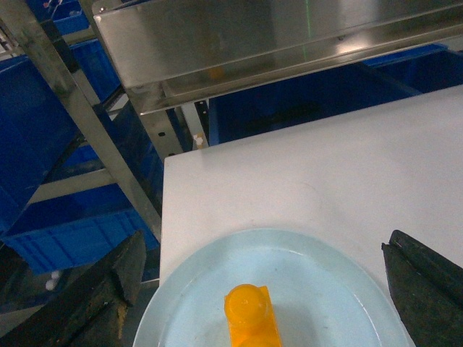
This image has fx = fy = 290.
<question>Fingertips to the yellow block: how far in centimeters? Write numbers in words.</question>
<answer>nine centimetres</answer>
